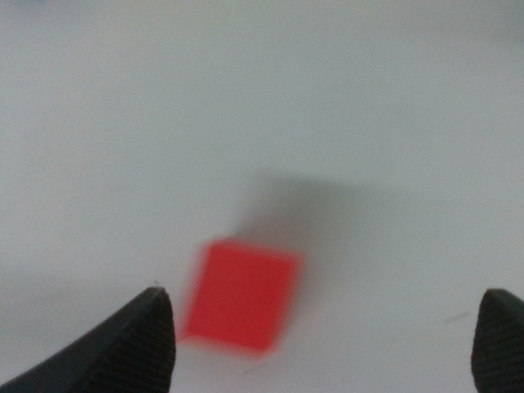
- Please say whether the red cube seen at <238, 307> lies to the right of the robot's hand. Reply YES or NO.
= NO
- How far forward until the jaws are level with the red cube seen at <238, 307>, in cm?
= 10.0
